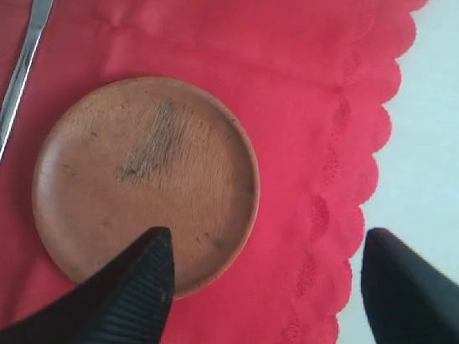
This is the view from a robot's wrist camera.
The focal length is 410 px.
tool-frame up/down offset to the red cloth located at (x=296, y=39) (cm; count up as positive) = 4
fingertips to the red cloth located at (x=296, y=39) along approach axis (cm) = 20
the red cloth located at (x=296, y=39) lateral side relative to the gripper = right
